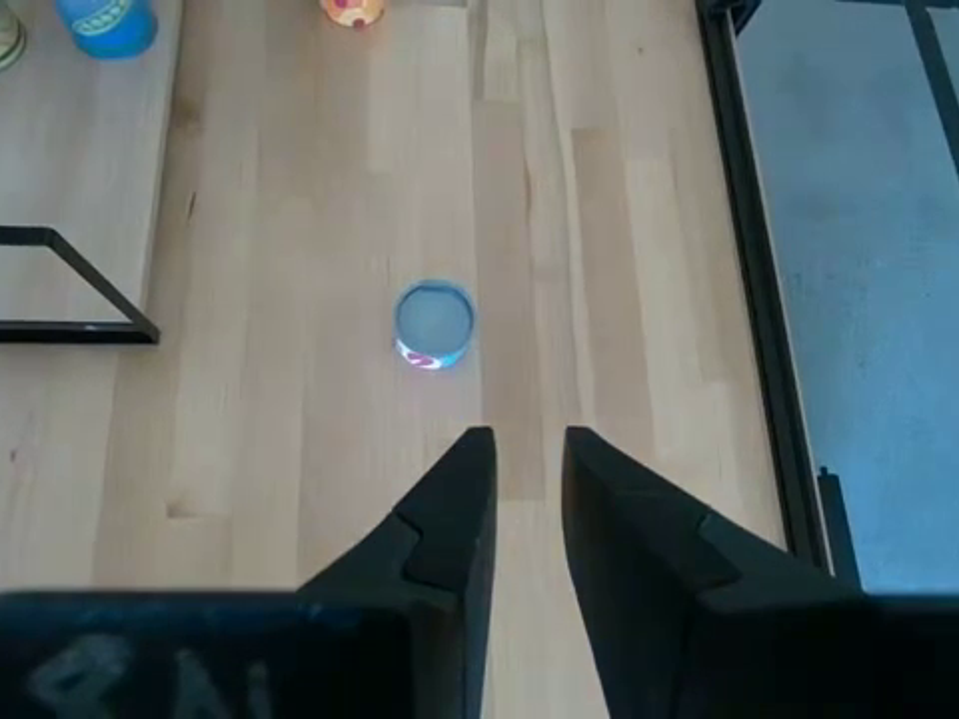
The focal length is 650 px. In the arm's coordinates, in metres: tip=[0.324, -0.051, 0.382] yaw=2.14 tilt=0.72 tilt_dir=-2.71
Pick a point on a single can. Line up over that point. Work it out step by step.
Single can: pixel (436, 326)
Spot straight below the gripper: (404, 563)
Offset right in the picture ≈ 0.018 m
Offset up in the picture ≈ 0.177 m
Picture right, in the arm's axes = (cos(yaw), sin(yaw)) = (cos(2.14), sin(2.14)) = (-0.539, 0.842)
Picture up, in the arm's axes = (-sin(yaw), cos(yaw)) = (-0.842, -0.539)
Move = offset right · picture right + offset up · picture up = 0.018 · (-0.539, 0.842) + 0.177 · (-0.842, -0.539) = (-0.159, -0.080) m
Target = tip + move = (0.324, -0.051) + (-0.159, -0.080) = (0.165, -0.131) m
Distance to move = √((-0.159)² + (-0.080)²) = 0.178 m
Lined up to begin with (within 0.02 m)? 0.178 ≥ 0.02, so no
